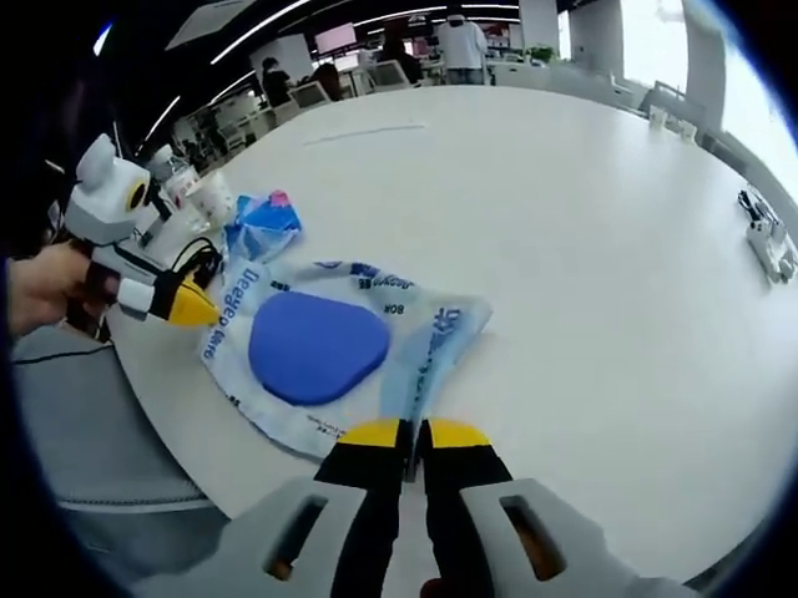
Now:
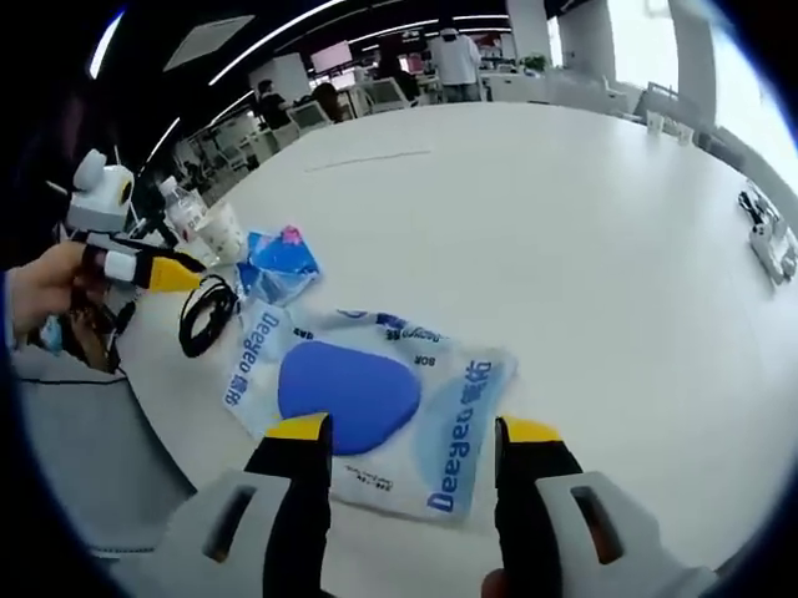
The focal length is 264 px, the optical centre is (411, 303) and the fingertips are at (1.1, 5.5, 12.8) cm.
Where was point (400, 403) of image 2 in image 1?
[368, 351]
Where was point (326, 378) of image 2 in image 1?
[296, 327]
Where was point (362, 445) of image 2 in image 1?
[325, 395]
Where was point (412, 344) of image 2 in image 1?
[382, 292]
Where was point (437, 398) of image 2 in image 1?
[405, 347]
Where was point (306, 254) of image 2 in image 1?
[291, 215]
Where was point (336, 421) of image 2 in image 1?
[300, 373]
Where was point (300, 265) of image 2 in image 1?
[284, 224]
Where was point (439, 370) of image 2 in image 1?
[408, 318]
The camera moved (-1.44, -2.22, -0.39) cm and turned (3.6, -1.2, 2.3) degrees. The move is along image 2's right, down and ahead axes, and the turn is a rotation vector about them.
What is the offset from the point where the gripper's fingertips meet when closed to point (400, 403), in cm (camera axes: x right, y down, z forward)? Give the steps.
Match in image 1: (368, 351)
Lens distortion: too large to triangulate
Estimated depth ≈ 14.9 cm
Right of the camera ≈ -0.6 cm
Down from the camera ≈ 5.9 cm
From the fingertips = (right, down, depth) - fingertips = (-0.6, 5.9, 14.9) - (1.1, 5.5, 12.8) = (-1.7, 0.4, 2.1) cm
Between the fingers? no
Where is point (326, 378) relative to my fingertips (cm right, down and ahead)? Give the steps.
Match in image 1: (296, 327)
Lens distortion: too large to triangulate
Estimated depth ≈ 17.0 cm
Right of the camera ≈ -5.9 cm
Down from the camera ≈ 5.2 cm
From the fingertips = (right, down, depth) - fingertips = (-5.9, 5.2, 17.0) - (1.1, 5.5, 12.8) = (-7.0, -0.3, 4.2) cm
Between the fingers? no
